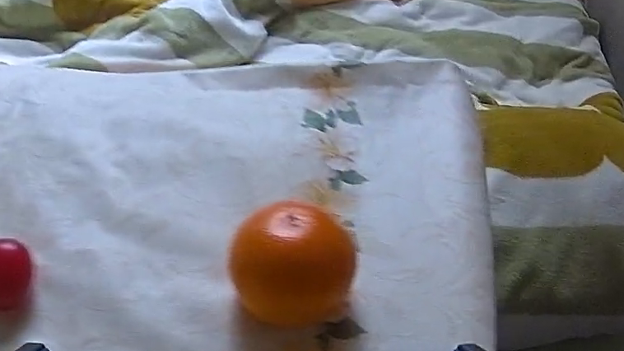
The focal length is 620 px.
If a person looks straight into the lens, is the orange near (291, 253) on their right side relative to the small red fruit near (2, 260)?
no
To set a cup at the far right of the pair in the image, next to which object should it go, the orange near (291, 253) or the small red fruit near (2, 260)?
the orange
